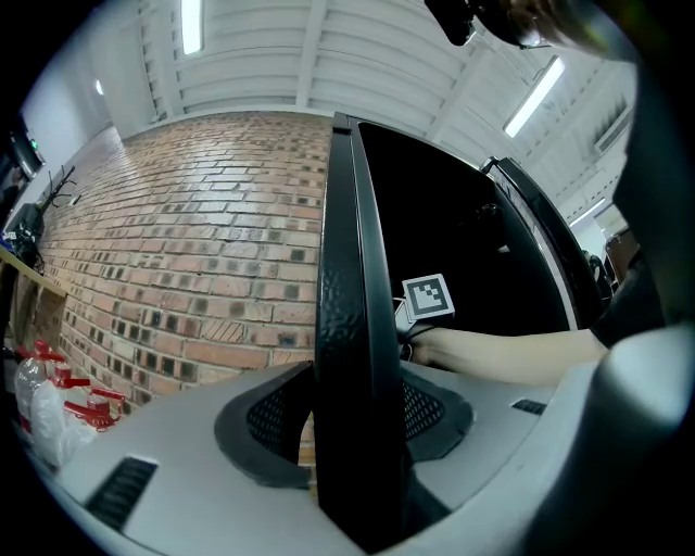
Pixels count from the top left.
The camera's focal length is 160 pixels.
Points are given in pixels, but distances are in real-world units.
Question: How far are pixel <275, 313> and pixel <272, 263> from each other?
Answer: 14.4 cm

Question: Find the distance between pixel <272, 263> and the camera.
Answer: 44.4 cm

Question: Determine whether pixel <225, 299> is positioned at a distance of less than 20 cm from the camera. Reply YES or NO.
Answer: NO

